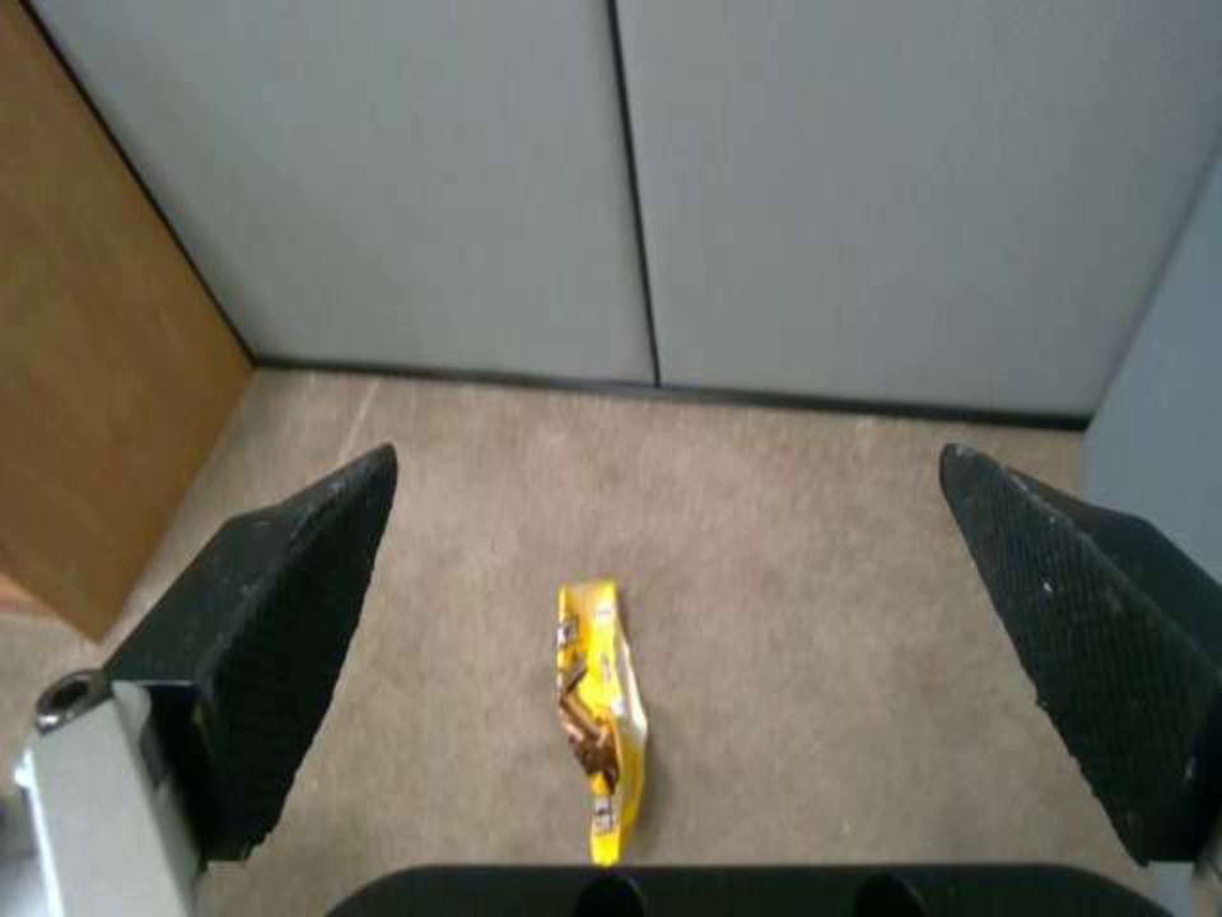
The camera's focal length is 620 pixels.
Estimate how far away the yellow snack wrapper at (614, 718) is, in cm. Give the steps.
Real span ≈ 6.8 cm
Endpoints: (565, 730), (642, 713)
Span in pixels = sqrt((642 - 565)^2 + (730 - 713)^2) = 79 px
Depth = focal length * real span / span in pixels = 620 * 6.8 / 79 = 53.4 cm
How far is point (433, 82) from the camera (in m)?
0.52
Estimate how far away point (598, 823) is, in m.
0.47
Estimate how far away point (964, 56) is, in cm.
40.9
